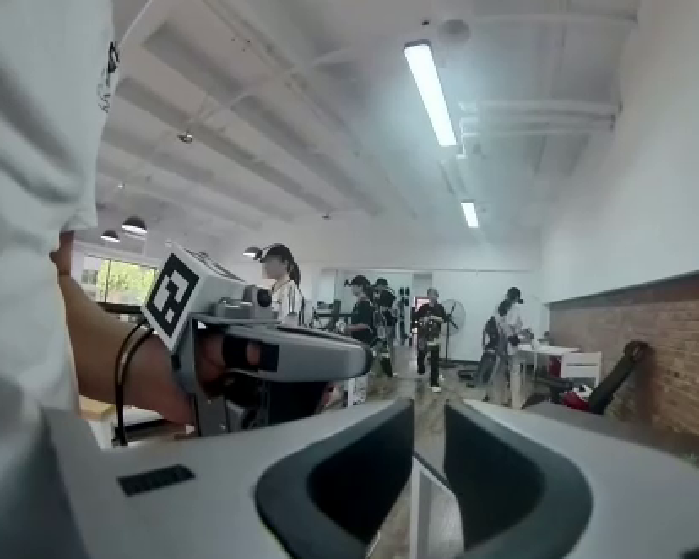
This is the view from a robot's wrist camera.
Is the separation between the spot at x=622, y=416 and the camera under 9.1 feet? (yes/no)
Yes
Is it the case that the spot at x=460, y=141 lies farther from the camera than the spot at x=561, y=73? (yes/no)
Yes
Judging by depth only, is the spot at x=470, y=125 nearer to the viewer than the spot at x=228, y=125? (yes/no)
Yes
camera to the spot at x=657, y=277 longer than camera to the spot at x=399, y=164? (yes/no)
No
